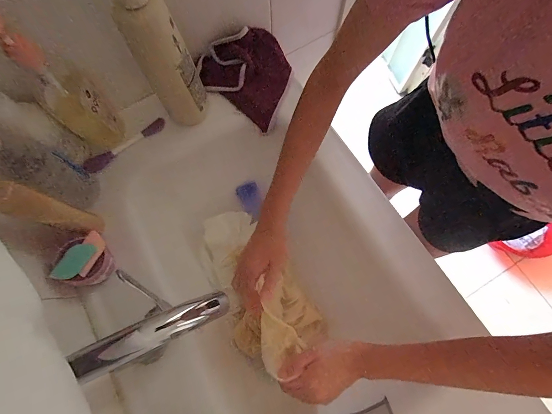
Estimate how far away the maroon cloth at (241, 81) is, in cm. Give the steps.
Edges: (196, 62), (274, 120)
Physical size ≈ 18.9 cm
Apparent size = sqrt((274 - 196)^2 + (120 - 62)^2) = 97 px
Focal length ≈ 270 px
Depth = focal length * physical size / apparent size = 270 * 18.9 / 97 = 52.6 cm
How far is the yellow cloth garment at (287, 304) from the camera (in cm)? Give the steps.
Edges: (204, 222), (300, 353)
Physical size ≈ 27.5 cm
Apparent size = sqrt((300 - 204)^2 + (353 - 222)^2) = 162 px
Depth = focal length * physical size / apparent size = 270 * 27.5 / 162 = 45.8 cm
